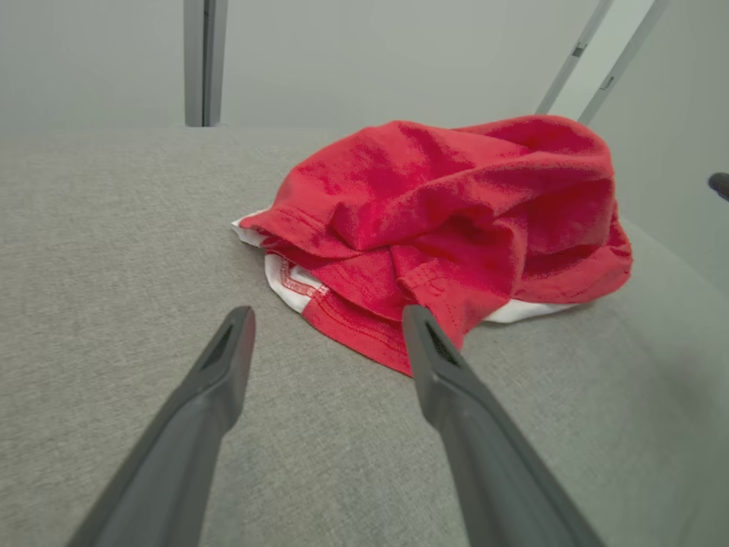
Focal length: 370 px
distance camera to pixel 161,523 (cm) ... 5.2
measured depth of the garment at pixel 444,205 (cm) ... 21.4
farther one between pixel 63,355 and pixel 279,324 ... pixel 279,324
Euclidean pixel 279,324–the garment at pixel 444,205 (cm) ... 11.3
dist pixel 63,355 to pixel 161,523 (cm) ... 14.0
